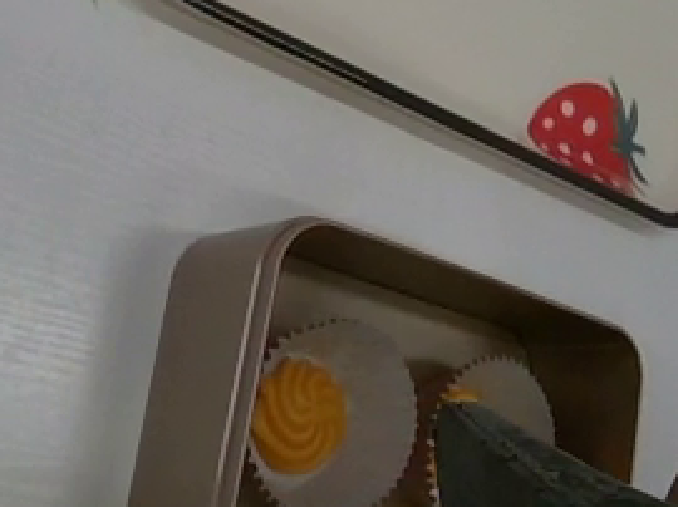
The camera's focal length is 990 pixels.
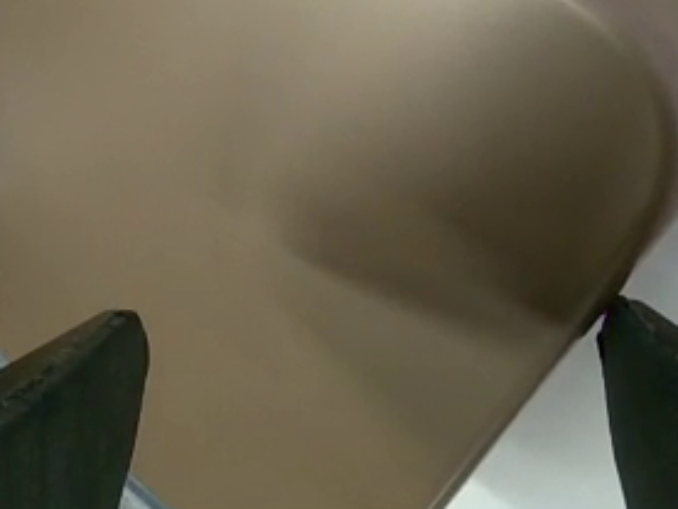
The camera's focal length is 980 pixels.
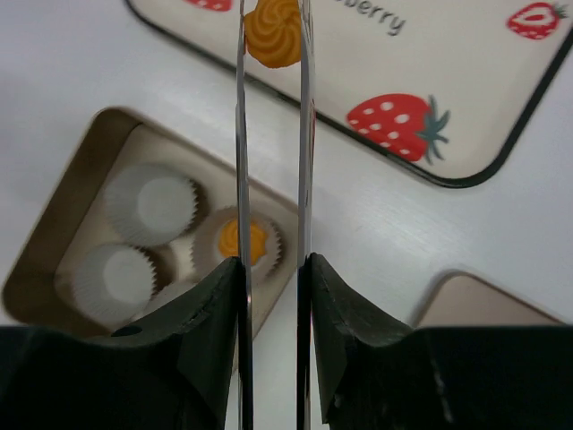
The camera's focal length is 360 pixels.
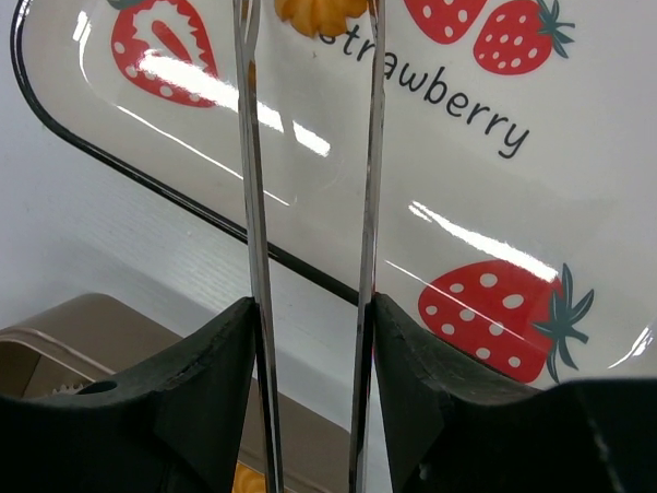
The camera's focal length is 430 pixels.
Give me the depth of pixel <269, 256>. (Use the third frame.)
28.7 centimetres
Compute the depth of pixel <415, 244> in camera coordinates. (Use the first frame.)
41.0 centimetres
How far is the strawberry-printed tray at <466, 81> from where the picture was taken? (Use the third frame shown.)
28.7 centimetres
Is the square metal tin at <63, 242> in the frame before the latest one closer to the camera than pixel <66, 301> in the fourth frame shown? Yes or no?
No
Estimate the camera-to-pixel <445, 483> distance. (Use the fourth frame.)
6.4 centimetres
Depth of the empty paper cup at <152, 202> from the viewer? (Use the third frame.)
30.6 centimetres
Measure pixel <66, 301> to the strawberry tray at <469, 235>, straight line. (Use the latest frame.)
21.3 centimetres
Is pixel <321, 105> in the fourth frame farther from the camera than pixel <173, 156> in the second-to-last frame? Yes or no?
No
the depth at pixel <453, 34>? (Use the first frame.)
43.0 centimetres
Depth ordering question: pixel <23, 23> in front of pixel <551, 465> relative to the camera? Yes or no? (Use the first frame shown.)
No
